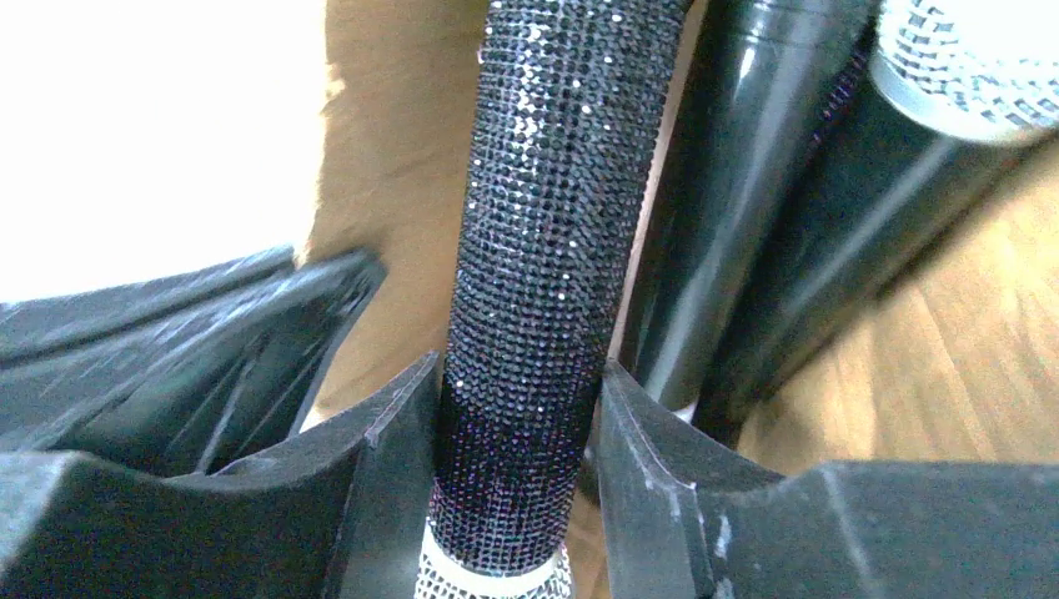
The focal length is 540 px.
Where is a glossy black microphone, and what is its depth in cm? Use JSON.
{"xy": [773, 49], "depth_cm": 10.6}
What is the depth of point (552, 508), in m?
0.14
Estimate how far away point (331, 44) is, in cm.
11.2
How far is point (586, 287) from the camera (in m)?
0.11
